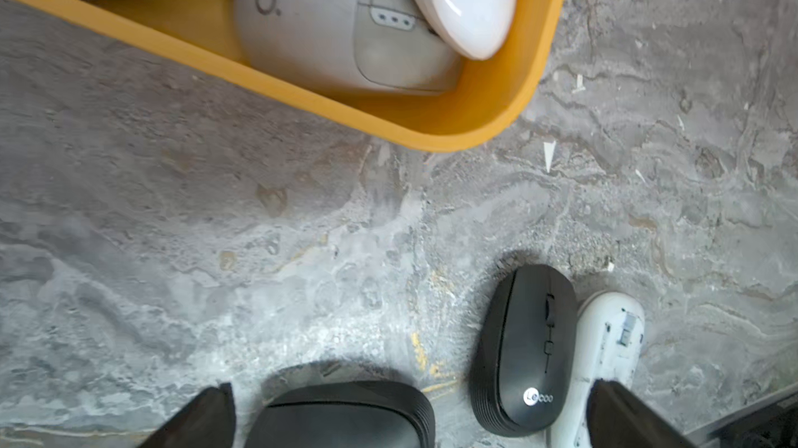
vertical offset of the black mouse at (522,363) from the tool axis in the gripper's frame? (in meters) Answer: 0.093 m down
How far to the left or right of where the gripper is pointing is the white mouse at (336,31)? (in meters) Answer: 0.029 m left
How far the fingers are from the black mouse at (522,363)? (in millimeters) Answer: 141 mm
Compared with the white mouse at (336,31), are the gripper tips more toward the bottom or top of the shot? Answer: bottom
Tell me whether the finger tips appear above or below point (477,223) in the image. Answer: below
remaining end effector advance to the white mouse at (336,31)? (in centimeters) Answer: 9.7 cm
